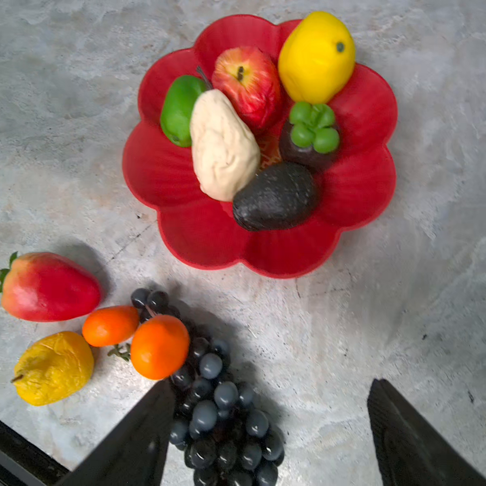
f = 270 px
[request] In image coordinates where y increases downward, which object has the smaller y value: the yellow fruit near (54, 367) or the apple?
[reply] The apple.
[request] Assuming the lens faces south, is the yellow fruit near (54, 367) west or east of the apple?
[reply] East.
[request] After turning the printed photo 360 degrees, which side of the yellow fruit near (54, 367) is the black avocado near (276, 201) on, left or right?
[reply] Right.
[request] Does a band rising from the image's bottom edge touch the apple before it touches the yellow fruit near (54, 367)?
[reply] No.
